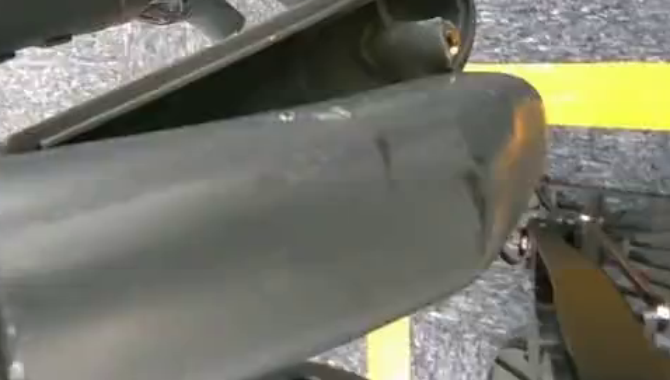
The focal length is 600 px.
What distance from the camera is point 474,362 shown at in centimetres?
78.1

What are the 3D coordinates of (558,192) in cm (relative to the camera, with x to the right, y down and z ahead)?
(23.2, 0.2, 63.4)

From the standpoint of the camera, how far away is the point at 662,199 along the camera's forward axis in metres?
0.578

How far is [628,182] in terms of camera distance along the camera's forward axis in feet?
1.964

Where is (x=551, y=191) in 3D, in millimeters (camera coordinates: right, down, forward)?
(227, 0, 639)

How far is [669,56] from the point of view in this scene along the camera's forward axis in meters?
0.552

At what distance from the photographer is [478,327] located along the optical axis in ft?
2.504

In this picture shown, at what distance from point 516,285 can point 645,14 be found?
12.97 inches

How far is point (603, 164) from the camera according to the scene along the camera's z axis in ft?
1.996

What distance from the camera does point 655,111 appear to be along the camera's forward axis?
1.867 feet

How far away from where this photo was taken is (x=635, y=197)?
23.33 inches

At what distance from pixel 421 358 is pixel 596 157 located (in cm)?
36.4

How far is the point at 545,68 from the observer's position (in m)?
0.615

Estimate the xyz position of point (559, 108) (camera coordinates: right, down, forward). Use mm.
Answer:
(232, -85, 621)
